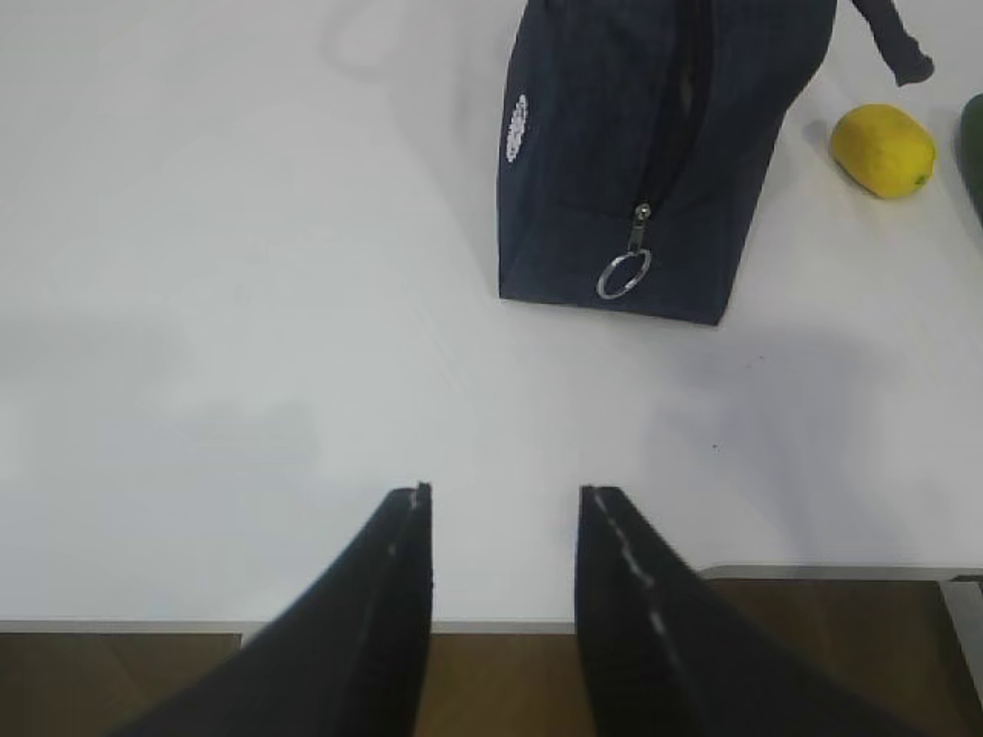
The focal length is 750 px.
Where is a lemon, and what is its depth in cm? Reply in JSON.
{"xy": [882, 146], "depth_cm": 39.1}
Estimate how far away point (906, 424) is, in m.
0.328
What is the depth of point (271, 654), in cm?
7.3
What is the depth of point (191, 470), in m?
0.293
